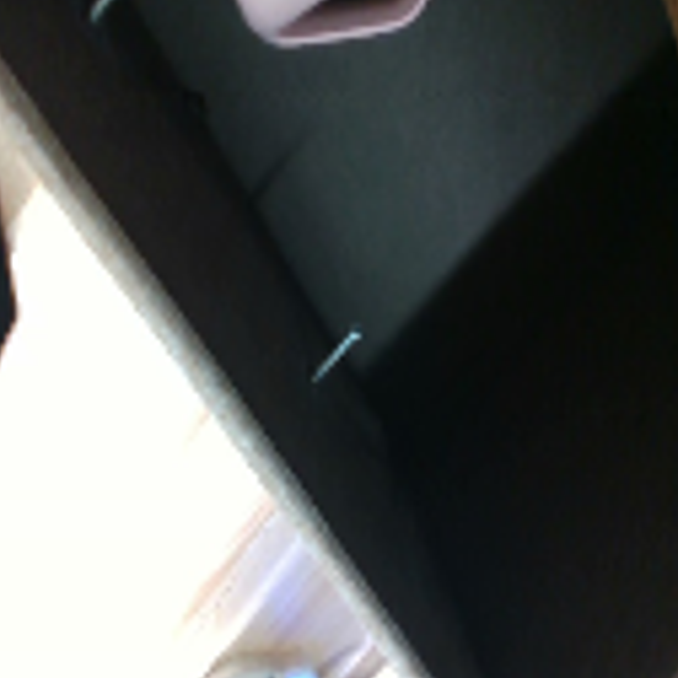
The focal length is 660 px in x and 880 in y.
What's the depth to the point at (556, 546)? Answer in cm. Answer: 30.1
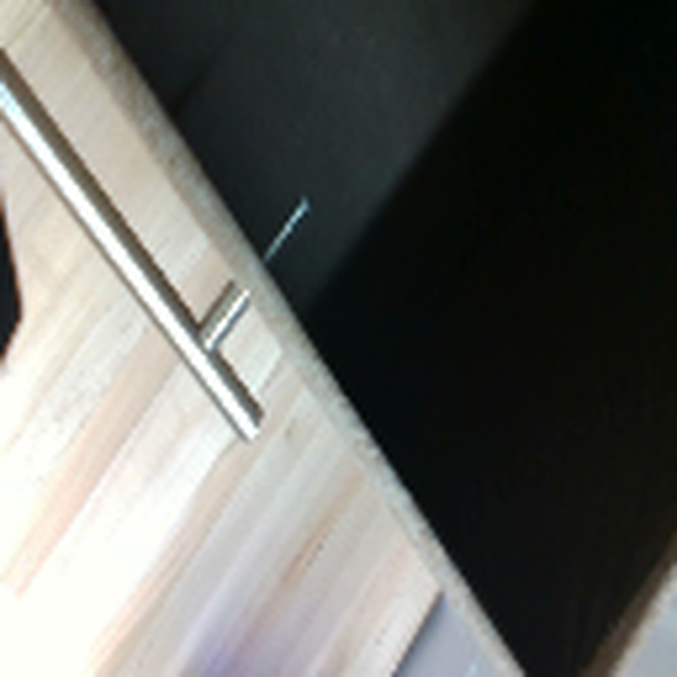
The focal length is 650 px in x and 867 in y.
What's the depth to the point at (357, 282)? Answer in cm. Answer: 35.2
